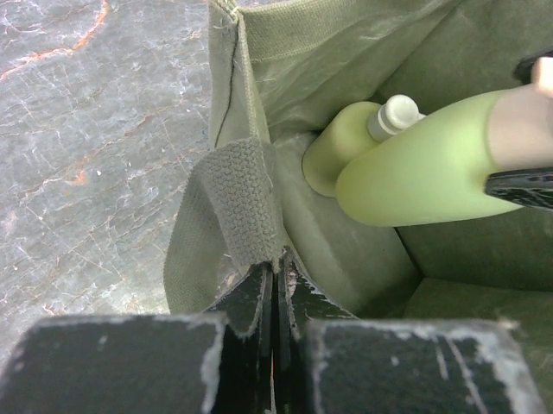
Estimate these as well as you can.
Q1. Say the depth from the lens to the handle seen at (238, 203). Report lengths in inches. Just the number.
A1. 4.5

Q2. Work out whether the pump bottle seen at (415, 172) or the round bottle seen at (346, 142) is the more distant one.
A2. round bottle

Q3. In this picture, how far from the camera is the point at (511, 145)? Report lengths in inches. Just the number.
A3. 4.9

